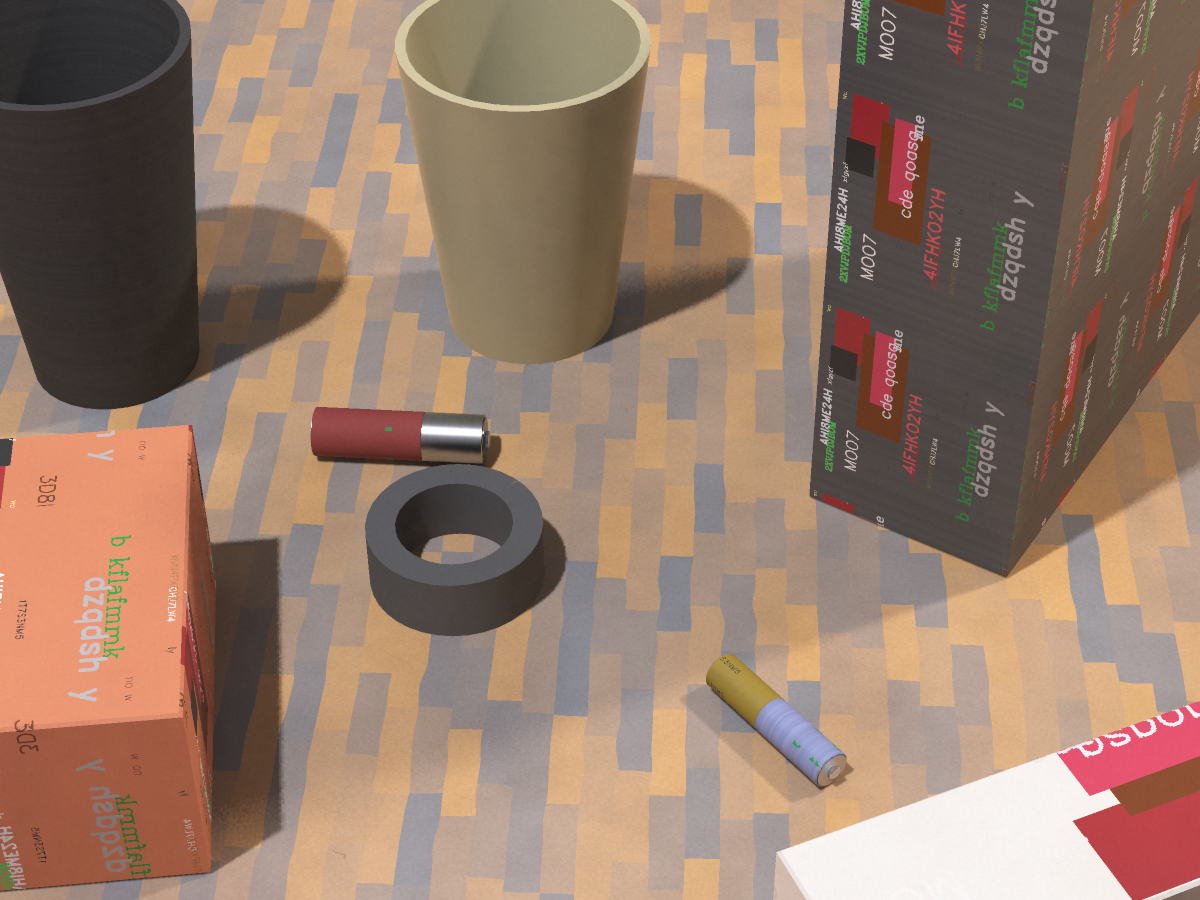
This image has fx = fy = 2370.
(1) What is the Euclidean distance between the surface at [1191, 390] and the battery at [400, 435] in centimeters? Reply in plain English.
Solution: Around 23.8 cm, point to point.
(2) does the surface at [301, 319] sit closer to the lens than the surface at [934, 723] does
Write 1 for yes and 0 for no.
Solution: 0
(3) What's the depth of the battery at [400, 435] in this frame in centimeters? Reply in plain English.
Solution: It's about 68.1 cm away.
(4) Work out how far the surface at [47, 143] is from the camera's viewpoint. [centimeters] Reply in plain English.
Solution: I'd estimate 63.4 cm.
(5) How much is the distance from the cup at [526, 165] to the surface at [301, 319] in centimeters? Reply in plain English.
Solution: Around 11.2 cm.
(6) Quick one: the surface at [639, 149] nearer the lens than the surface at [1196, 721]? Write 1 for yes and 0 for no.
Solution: 0
